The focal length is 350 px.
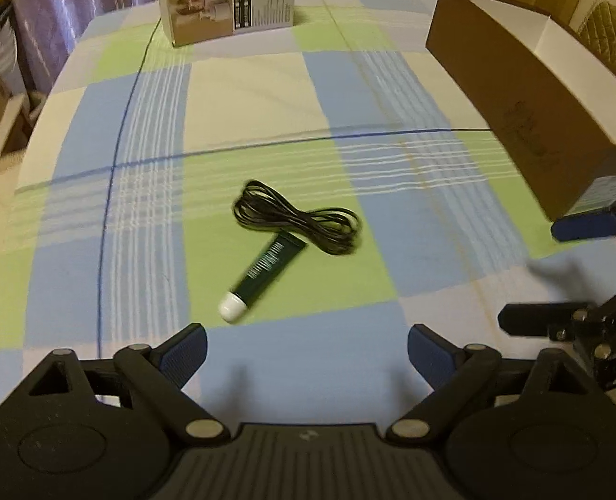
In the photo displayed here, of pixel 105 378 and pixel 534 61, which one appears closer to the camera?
pixel 105 378

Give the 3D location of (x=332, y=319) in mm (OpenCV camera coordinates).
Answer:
(17, 48, 241)

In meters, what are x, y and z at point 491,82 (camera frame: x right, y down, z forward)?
(0.219, -0.199, 0.344)

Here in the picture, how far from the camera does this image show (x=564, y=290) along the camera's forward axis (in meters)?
0.264

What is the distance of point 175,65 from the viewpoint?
0.387m

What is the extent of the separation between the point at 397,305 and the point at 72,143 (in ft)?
1.202

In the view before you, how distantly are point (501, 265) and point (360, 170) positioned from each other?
0.154 meters

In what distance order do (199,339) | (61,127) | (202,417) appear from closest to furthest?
(202,417) < (199,339) < (61,127)

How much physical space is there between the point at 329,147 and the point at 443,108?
0.168m

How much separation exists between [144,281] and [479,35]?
1.471 feet

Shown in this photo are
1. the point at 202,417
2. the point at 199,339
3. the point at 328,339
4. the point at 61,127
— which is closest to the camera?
the point at 202,417

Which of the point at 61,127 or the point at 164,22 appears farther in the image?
the point at 164,22

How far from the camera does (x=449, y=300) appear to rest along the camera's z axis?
0.253 metres

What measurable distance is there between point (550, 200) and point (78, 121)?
529 millimetres

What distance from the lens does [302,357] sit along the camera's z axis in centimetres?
22.6

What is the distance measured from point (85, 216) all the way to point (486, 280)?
13.81 inches

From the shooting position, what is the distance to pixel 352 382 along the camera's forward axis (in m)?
0.219

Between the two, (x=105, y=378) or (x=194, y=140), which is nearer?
(x=105, y=378)

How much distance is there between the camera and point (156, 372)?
0.267ft

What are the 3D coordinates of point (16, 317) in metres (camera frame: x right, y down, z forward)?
(-0.242, 0.057, 0.214)

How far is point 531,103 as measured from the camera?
290mm

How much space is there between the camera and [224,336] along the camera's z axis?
22.9 centimetres

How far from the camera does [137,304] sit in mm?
235
